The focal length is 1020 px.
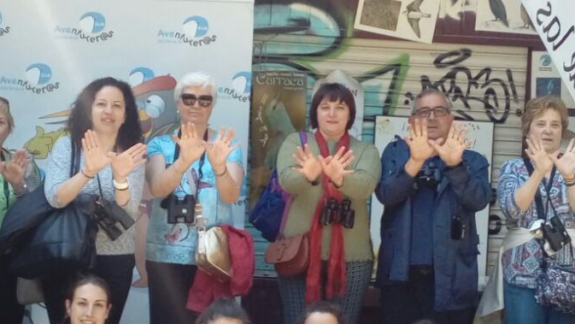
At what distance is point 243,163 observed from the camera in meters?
5.60

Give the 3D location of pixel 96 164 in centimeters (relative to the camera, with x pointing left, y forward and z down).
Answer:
(79, 419, 1)

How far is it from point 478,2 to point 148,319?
285cm

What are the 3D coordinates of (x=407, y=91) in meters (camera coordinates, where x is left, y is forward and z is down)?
(-0.77, 6.54, -0.45)

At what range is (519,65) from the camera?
257 inches

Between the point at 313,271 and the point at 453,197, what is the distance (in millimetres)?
724

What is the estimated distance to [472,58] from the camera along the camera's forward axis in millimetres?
6542

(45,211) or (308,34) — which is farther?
(308,34)

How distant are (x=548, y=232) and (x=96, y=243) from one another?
6.58ft

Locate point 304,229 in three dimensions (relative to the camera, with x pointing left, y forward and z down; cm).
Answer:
(-8, 462, 31)

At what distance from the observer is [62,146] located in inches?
174

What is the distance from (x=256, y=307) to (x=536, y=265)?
2282 mm

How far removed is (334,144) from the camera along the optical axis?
4.70 m

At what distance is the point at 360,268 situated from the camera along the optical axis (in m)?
4.71

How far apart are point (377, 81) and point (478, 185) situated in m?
2.12

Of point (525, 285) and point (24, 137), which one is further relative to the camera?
point (24, 137)

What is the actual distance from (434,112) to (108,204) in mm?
1504

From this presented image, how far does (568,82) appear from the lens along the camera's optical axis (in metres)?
4.93

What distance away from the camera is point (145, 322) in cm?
590

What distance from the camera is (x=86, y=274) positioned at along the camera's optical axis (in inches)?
167

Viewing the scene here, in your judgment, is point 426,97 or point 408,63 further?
point 408,63
